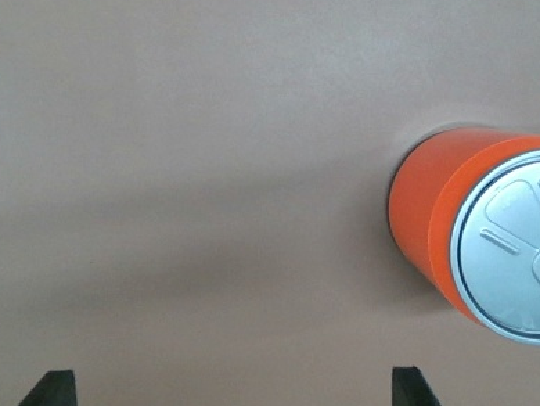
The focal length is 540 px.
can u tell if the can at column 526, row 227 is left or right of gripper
right

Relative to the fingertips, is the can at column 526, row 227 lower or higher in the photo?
higher

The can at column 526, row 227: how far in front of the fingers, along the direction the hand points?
10.5 in

